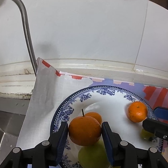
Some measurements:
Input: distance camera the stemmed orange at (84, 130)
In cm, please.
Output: Roughly 10.3 centimetres.
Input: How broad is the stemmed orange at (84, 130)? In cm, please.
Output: Roughly 3.6 centimetres.
